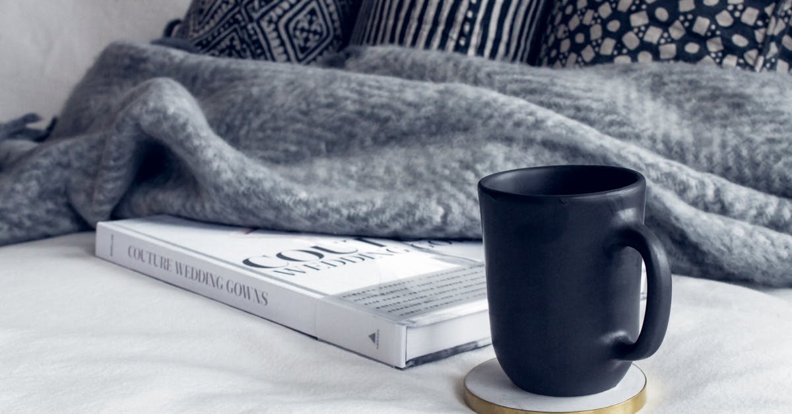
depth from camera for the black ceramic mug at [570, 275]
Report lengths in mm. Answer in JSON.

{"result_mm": 657}

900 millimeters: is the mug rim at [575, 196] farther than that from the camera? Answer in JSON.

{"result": false}

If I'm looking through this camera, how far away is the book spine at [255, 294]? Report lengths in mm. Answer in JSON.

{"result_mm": 856}

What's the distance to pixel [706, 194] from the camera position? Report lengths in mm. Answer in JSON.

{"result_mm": 934}

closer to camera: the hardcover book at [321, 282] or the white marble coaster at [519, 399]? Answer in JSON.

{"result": "white marble coaster"}

